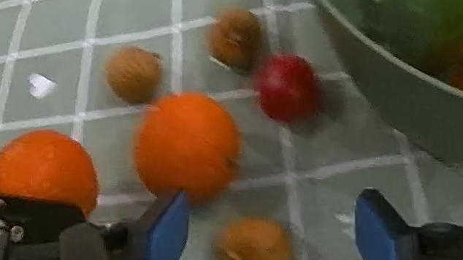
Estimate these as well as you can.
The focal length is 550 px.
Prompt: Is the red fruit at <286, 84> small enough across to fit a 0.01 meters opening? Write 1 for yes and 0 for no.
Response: 0

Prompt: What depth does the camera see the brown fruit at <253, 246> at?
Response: 0.187 meters

